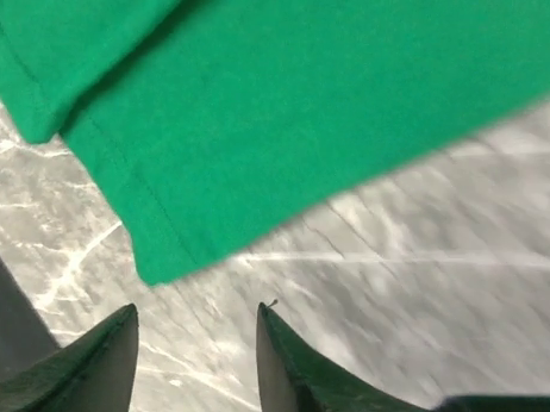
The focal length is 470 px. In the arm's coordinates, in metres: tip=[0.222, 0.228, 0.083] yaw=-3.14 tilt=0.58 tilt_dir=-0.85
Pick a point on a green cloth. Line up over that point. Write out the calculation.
Green cloth: at (219, 104)
Going straight down, the gripper lands at: (262, 240)
Error right in the image ≈ -0.017 m
Error up in the image ≈ 0.057 m
Image right, in the arm's axes = (cos(yaw), sin(yaw)) = (cos(-3.14), sin(-3.14)) = (-1.000, -0.002)
Image up, in the arm's axes = (-sin(yaw), cos(yaw)) = (0.002, -1.000)
Move = error right × image right + error up × image up = -0.017 × (-1.000, -0.002) + 0.057 × (0.002, -1.000) = (0.017, -0.057) m
Goal = tip + move = (0.222, 0.228) + (0.017, -0.057) = (0.239, 0.171) m
Length of the move = √(0.017² + (-0.057)²) = 0.059 m
Lined up already (within 0.02 m)? 0.059 ≥ 0.02, so no
